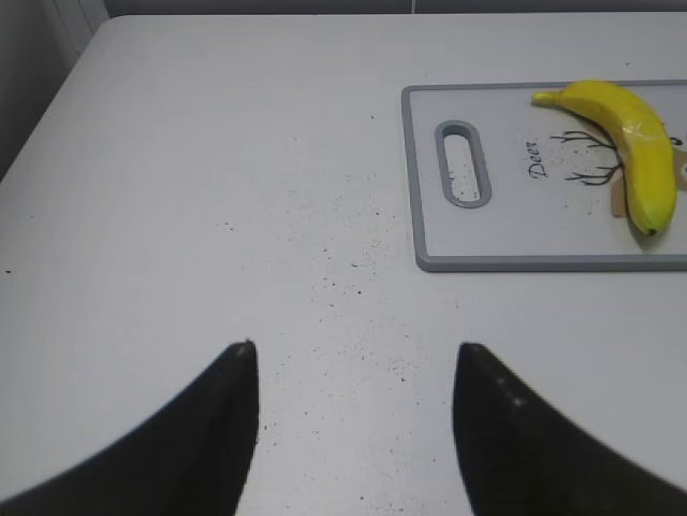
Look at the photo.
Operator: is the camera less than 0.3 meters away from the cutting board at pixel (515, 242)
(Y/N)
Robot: N
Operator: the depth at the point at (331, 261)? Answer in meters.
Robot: I'd say 0.409 meters.
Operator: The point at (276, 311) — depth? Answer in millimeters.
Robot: Around 382 millimeters.
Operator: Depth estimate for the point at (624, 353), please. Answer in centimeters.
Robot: It's roughly 35.7 centimeters from the lens.
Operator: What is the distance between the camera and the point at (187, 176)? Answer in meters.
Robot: Maybe 0.471 meters.
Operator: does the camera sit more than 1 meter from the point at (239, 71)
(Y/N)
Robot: N
